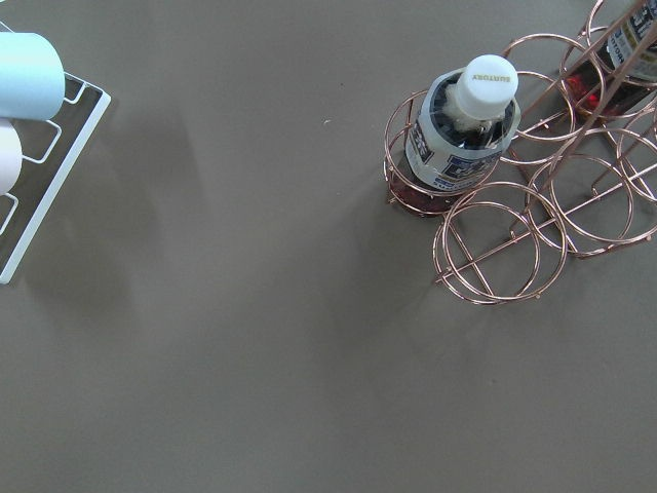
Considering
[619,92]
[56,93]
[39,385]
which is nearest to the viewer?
[619,92]

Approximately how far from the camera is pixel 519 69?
1.572 ft

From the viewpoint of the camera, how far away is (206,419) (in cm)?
44.9

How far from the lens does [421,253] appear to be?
0.458 metres

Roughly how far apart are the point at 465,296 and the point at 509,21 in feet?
0.943

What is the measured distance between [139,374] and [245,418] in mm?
113

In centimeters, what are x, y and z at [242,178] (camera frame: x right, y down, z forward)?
(-8.8, -7.2, 48.6)

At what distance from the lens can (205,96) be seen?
0.504 meters

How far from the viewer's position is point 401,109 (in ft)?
1.588

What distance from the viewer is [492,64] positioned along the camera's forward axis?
0.842ft

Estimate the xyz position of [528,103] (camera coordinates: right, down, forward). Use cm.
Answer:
(19.8, -14.5, 47.4)

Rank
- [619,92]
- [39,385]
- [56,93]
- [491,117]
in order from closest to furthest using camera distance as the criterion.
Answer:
[491,117] → [619,92] → [56,93] → [39,385]

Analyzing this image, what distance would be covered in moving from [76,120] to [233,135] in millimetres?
171

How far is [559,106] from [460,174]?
0.220 meters

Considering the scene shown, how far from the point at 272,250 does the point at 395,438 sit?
0.687ft

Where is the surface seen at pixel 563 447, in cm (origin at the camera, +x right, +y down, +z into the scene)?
(20.6, 17.4, 41.9)

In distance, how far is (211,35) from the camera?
0.515 m

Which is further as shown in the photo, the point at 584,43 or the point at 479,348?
the point at 584,43

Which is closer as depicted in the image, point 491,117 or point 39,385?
point 491,117

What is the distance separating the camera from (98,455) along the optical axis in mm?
452

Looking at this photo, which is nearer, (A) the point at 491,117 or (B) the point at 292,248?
(A) the point at 491,117

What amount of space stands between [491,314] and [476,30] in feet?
0.952

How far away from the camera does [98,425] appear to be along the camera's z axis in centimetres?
45.7
